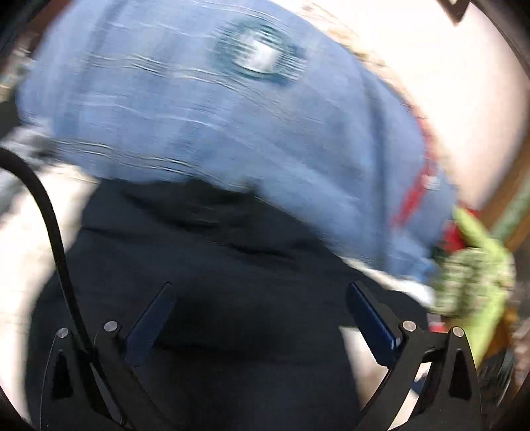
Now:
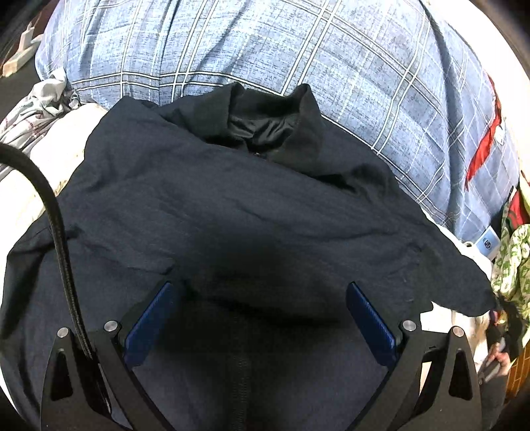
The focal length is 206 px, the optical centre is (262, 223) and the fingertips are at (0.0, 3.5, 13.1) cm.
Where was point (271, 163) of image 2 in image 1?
[222, 242]
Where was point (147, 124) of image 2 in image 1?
[127, 207]
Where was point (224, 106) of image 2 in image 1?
[184, 197]
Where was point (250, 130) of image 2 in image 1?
[204, 215]
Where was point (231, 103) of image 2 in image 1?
[189, 194]
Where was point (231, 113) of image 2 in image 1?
[188, 202]
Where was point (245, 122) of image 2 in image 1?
[200, 209]
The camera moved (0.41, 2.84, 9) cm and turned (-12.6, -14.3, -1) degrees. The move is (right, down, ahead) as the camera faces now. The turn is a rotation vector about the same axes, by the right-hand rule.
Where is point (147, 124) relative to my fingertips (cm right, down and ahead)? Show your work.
In image 1: (127, 207)
Lens distortion: large, but it mostly cancels out here
Without the rotation = (127, 207) rotated by (12.6, 14.3, 1) degrees = (188, 163)
Parallax in x = 188 - 147 = 41 px
Pixels from centre = 188 - 262 = -74 px
Depth = (focal length × move right - pixels from centre × move ahead) / parallax = (206 × 0.41 - (-74) × 9) / 41 = (84.46 - (-666)) / 41 = 750.46 / 41 = 18.3 cm
Right of the camera ≈ -12.7 cm
Down from the camera ≈ -11.0 cm
Offset = (right, down, depth) - fingertips = (-12.7, -11.0, 18.3) - (0.0, 3.5, 13.1) = (-12.7, -14.5, 5.2) cm
If I closed now, would that point be between the fingertips? no
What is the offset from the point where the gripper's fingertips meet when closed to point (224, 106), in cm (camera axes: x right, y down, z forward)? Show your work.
In image 1: (184, 197)
Lens distortion: too large to triangulate
Depth ≈ 20.7 cm
Right of the camera ≈ -4.3 cm
Down from the camera ≈ -13.5 cm
Offset = (right, down, depth) - fingertips = (-4.3, -13.5, 20.7) - (0.0, 3.5, 13.1) = (-4.3, -17.0, 7.6) cm
If I closed now, would that point be between the fingertips? no
